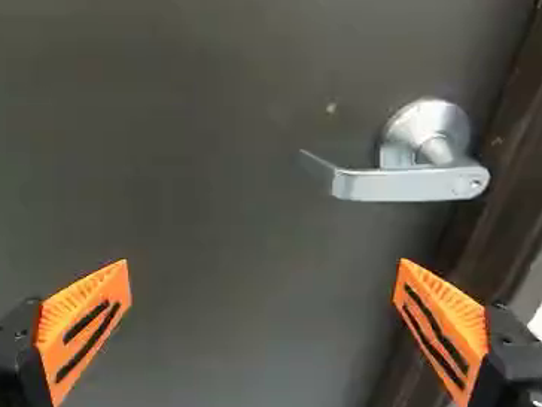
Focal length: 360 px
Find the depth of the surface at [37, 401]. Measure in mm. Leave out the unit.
115
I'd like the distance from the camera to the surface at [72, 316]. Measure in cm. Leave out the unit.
13.5
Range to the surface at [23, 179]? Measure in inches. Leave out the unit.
11.2
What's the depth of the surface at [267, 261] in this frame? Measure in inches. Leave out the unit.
14.7
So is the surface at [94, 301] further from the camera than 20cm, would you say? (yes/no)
No.
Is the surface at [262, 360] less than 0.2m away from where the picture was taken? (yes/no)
No.
